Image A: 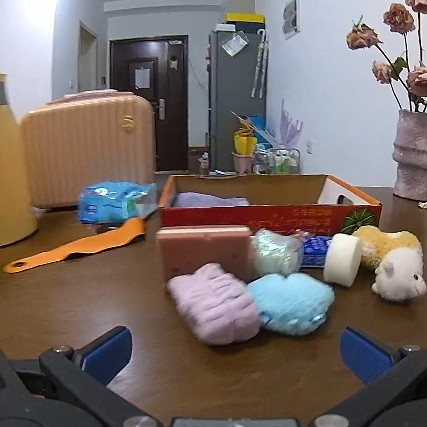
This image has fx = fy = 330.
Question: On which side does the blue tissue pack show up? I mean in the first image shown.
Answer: left

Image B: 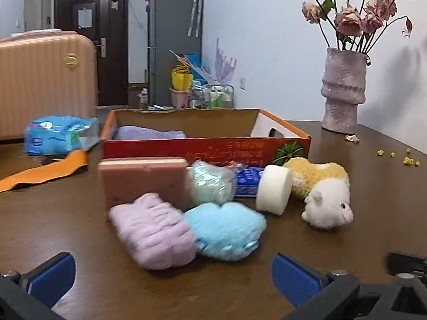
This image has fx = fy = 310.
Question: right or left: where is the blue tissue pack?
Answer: left

